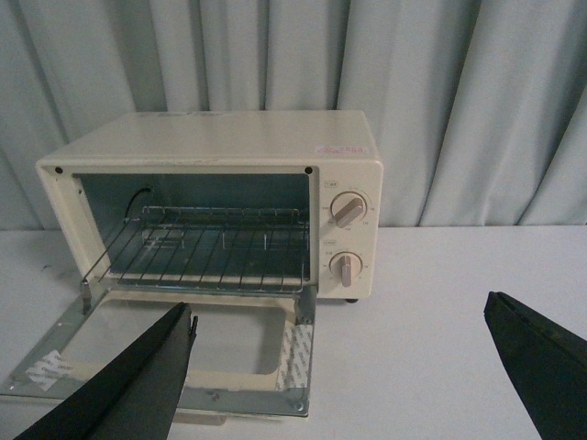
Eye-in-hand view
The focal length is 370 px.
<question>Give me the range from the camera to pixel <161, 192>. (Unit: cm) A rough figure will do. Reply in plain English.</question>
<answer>The camera is separated from pixel <161, 192> by 57 cm.</answer>
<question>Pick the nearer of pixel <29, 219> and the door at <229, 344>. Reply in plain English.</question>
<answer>When pixel <29, 219> and the door at <229, 344> are compared by distance to the camera, the closer is the door at <229, 344>.</answer>
